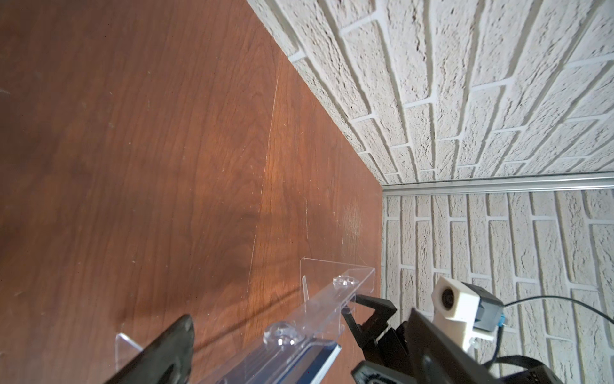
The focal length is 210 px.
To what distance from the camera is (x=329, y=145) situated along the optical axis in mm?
382

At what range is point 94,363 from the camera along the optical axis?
0.12 metres

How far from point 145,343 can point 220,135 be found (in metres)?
0.15

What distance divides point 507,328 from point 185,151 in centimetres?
81.2

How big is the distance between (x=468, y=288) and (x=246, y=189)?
0.26m

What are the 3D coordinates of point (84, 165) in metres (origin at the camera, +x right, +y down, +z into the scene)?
(-0.118, -0.016, 0.117)

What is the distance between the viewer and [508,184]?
59.6cm

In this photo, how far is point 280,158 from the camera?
0.863ft

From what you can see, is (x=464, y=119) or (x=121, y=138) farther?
(x=464, y=119)

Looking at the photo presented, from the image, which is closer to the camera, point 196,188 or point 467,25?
point 196,188

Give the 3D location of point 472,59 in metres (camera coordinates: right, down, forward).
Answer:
(0.217, -0.165, 0.274)

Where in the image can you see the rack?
[332, 299]

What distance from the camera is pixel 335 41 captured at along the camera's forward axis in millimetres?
267

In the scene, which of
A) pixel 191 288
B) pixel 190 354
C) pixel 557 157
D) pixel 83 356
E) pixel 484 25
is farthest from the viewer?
pixel 557 157

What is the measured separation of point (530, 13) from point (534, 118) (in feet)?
0.74

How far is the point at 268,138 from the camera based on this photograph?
244mm

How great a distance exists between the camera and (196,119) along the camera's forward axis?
0.17 m

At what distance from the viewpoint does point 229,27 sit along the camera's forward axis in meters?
0.20
